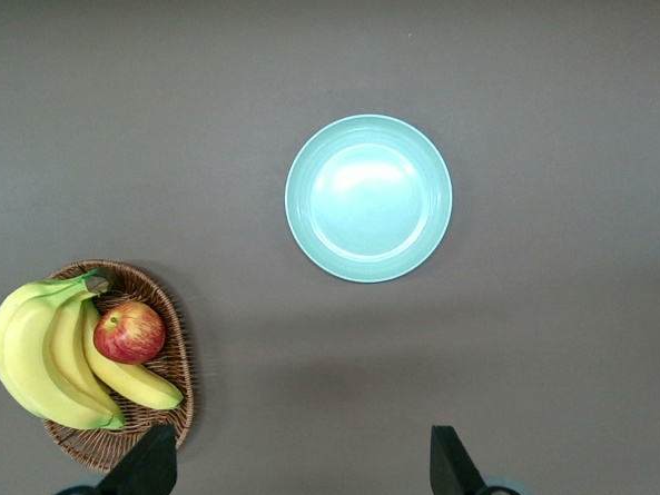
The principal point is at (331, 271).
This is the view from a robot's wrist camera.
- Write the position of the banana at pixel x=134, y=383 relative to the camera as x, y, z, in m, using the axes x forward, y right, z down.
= [0.526, -0.242, 0.137]
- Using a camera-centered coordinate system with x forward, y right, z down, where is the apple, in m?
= [0.491, -0.232, 0.072]
